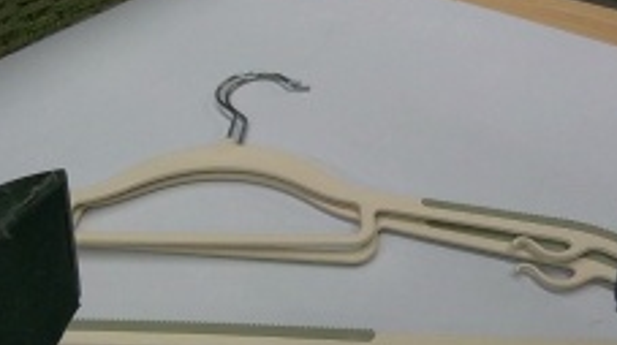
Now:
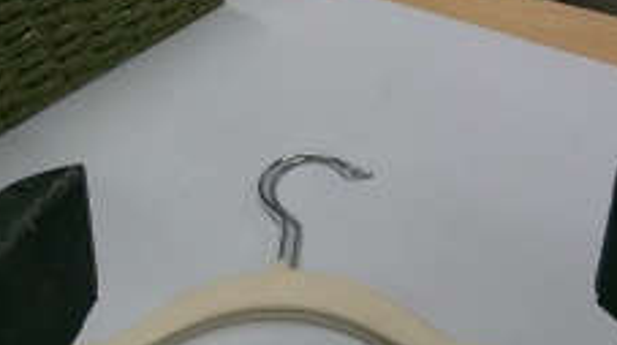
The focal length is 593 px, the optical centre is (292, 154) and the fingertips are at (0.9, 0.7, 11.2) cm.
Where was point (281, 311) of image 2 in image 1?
[224, 172]
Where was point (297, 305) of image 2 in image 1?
[237, 167]
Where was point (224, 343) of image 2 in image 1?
[178, 195]
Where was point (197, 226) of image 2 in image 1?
[163, 120]
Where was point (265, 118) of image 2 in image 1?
[227, 48]
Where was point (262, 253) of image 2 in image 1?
[215, 137]
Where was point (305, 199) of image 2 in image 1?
[255, 106]
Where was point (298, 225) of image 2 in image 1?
[245, 119]
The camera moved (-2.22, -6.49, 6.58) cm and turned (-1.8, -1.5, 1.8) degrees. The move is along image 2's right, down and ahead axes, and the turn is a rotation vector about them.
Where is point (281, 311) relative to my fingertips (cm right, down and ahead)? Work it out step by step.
In image 1: (224, 172)
Lens distortion: small
Corrected for the turn = (224, 172) rotated by (1.8, 1.5, -1.8) degrees = (240, 155)
Shift in y = 155 - 311 = -156 px
Pixels from centre = 155 - 154 = 1 px
Depth = (focal length × move down - pixels from centre × move ahead) / shift = (593 × (-6.49) - 1 × 6.58) / (-156) = (-3848.57 - 6.58) / (-156) = -3855.15 / (-156) = 24.7 cm
Right of the camera = (x - centre x) × depth / focal length = (281 - 292) × 24.7 / 593 = -0.5 cm
Down from the camera = (y - centre y) × depth / focal length = (311 - 154) × 24.7 / 593 = 6.5 cm
From the fingertips = (right, down, depth) - fingertips = (-0.5, 6.5, 24.7) - (0.9, 0.7, 11.2) = (-1.4, 5.8, 13.5) cm
Would the fingertips close on that exact spot? no
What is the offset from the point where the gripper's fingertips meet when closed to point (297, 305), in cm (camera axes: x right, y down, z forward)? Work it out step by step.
In image 1: (237, 167)
Lens distortion: small
Corrected for the turn = (237, 167) rotated by (1.8, 1.5, -1.8) degrees = (253, 150)
Shift in y = 150 - 305 = -155 px
Pixels from centre = 150 - 154 = -4 px
Depth = (focal length × move down - pixels from centre × move ahead) / shift = (593 × (-6.49) - (-4) × 6.58) / (-155) = (-3848.57 - (-26.32)) / (-155) = -3822.25 / (-155) = 24.7 cm
Right of the camera = (x - centre x) × depth / focal length = (297 - 292) × 24.7 / 593 = 0.2 cm
Down from the camera = (y - centre y) × depth / focal length = (305 - 154) × 24.7 / 593 = 6.3 cm
From the fingertips = (right, down, depth) - fingertips = (0.2, 6.3, 24.7) - (0.9, 0.7, 11.2) = (-0.7, 5.6, 13.5) cm
Would the fingertips close on that exact spot? no
